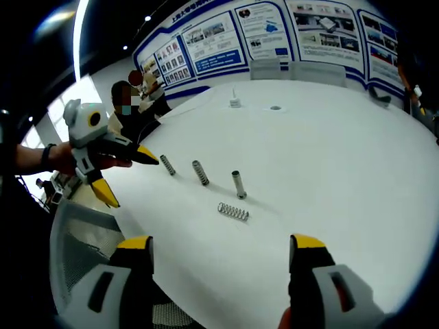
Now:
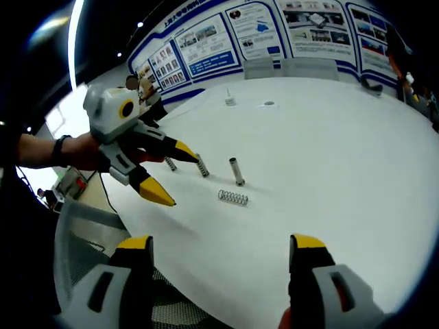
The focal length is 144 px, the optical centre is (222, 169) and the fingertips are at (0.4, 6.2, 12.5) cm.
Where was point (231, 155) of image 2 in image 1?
[234, 167]
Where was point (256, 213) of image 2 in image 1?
[256, 229]
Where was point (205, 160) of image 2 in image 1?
[204, 166]
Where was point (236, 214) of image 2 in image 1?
[236, 229]
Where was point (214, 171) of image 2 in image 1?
[214, 180]
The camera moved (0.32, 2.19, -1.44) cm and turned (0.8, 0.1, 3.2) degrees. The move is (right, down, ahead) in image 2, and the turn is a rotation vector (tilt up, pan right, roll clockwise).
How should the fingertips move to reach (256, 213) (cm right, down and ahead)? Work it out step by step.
In image 1: (256, 229)
Lens distortion: too large to triangulate
Estimated depth ≈ 20.9 cm
Right of the camera ≈ 5.2 cm
Down from the camera ≈ 6.7 cm
From the fingertips = (right, down, depth) - fingertips = (5.2, 6.7, 20.9) - (0.4, 6.2, 12.5) = (4.8, 0.5, 8.4) cm
Between the fingers? no
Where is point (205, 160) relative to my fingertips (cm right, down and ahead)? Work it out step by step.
In image 1: (204, 166)
Lens distortion: small
Corrected for the turn = (204, 166) rotated by (-0.8, -0.1, -3.2) degrees = (204, 169)
Shift in y = 169 - 160 = 9 px, too small to triangulate
Estimated depth ≈ 35.1 cm
Right of the camera ≈ -4.1 cm
Down from the camera ≈ -2.4 cm
From the fingertips = (right, down, depth) - fingertips = (-4.1, -2.4, 35.1) - (0.4, 6.2, 12.5) = (-4.5, -8.6, 22.6) cm
Between the fingers? no
